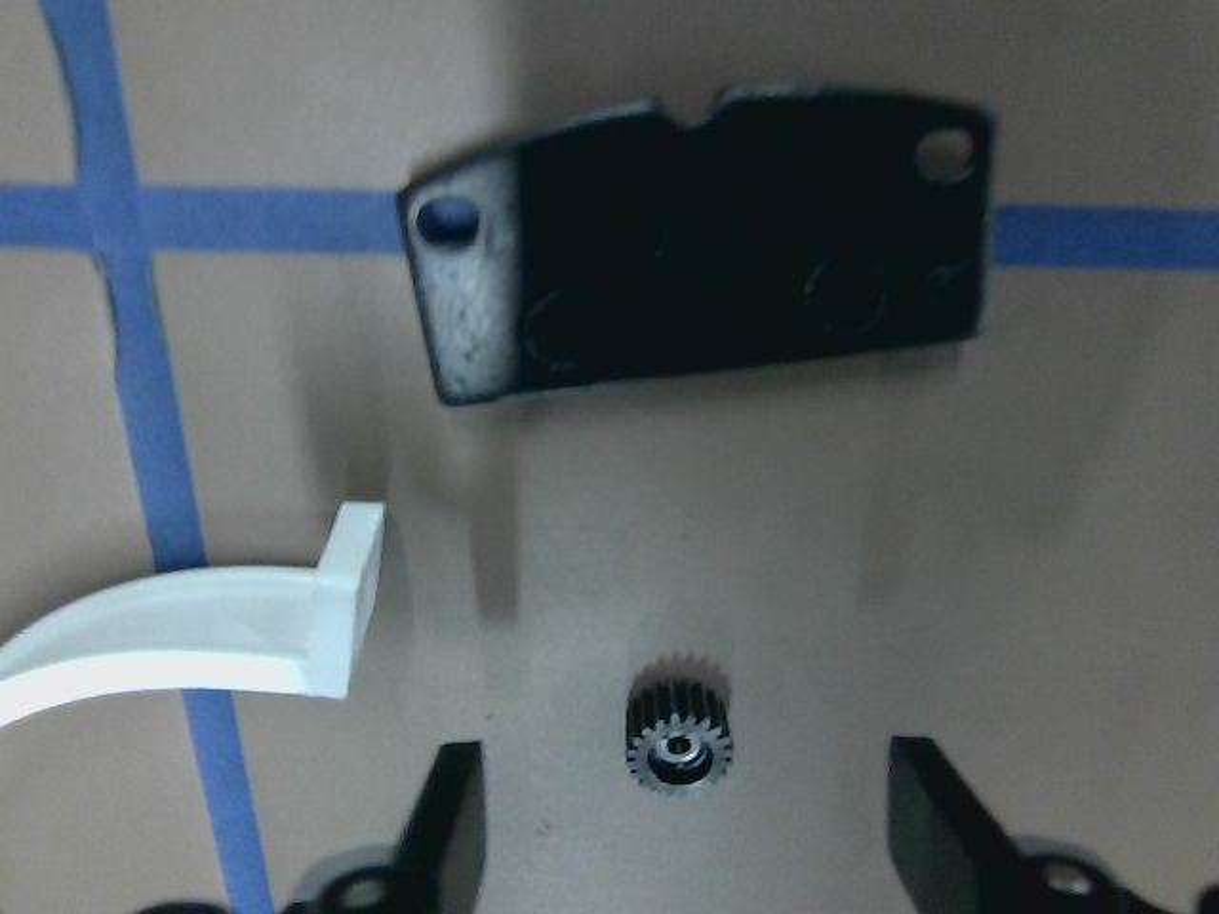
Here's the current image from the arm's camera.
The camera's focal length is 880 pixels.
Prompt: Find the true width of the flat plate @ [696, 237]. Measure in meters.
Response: Approximately 0.037 m.

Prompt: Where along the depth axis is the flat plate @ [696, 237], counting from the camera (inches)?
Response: Approximately 5.3 in.

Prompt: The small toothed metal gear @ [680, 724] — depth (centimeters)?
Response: Approximately 17.4 cm.

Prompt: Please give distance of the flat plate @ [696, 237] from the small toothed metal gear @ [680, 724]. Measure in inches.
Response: Approximately 3.7 in.

